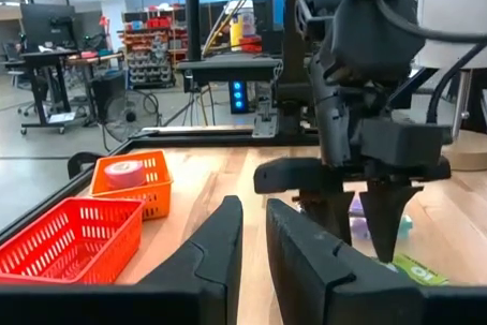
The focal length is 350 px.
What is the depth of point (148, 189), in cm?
53.0
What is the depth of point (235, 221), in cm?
8.8
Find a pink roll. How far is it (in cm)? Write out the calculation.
Position in the image: (124, 172)
Opposite edges: (106, 177), (144, 171)
Size in the image = √((144 - 106)² + (177 - 171)²) = 38 px
Physical size ≈ 6.3 cm
Distance from the camera = focal length · physical size / size in the image = 350 · 6.3 / 38 = 58.0 cm
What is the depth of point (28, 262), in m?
0.40
